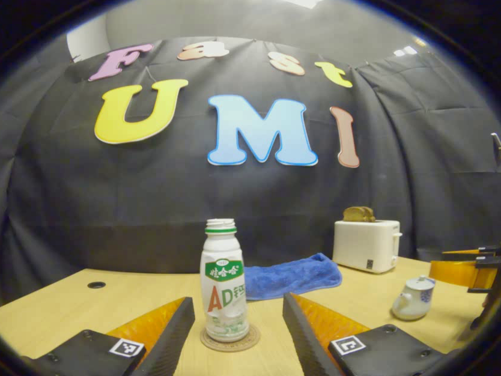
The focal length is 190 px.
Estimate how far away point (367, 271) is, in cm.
50.9
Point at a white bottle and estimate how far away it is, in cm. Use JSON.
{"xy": [223, 281], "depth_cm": 23.1}
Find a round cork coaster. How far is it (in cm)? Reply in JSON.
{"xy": [230, 341], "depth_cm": 24.5}
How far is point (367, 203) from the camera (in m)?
0.738
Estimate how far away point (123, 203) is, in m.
0.557
